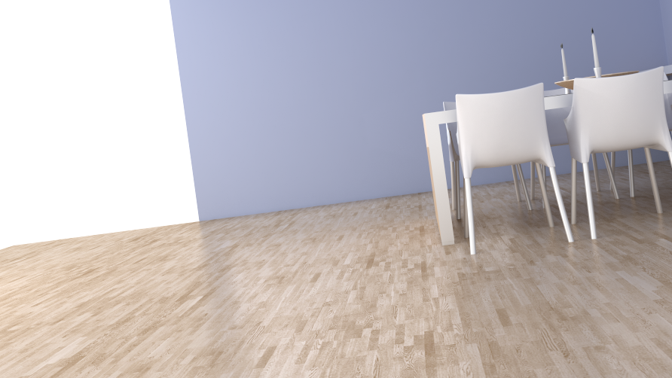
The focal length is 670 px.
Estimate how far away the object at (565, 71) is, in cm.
442.3
